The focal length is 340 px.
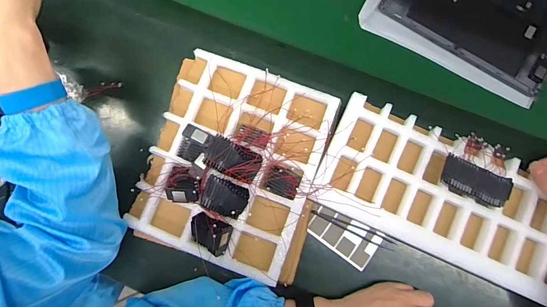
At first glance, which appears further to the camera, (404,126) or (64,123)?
(404,126)

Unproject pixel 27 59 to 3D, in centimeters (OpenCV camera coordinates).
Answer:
(-22.8, -8.7, 31.2)

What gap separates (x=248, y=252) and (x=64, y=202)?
0.209 meters

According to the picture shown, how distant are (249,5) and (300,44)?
0.404 feet

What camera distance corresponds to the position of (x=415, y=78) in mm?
620

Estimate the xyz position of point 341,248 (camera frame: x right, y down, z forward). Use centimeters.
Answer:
(8.8, 12.3, 43.5)

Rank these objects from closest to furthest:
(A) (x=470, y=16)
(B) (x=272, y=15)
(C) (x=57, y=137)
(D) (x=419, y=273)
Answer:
(C) (x=57, y=137) → (D) (x=419, y=273) → (A) (x=470, y=16) → (B) (x=272, y=15)

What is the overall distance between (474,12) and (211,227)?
0.492 meters

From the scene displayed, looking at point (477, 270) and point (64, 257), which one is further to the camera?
point (477, 270)

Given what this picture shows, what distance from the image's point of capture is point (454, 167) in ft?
1.351

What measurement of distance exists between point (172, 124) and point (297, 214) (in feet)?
0.669

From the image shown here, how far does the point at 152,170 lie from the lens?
45.4 cm

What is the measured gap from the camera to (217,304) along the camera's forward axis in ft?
1.239

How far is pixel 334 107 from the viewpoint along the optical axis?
1.438 ft

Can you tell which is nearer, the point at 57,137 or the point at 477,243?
the point at 57,137

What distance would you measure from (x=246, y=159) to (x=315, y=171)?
87 millimetres

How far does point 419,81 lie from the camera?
0.617 m

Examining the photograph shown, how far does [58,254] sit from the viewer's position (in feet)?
1.140

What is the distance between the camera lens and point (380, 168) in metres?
0.429

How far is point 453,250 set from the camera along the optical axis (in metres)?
0.412

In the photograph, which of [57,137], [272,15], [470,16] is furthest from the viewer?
[272,15]

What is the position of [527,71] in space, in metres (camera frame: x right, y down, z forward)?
(0.358, -0.116, 0.476)

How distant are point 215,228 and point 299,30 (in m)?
0.440
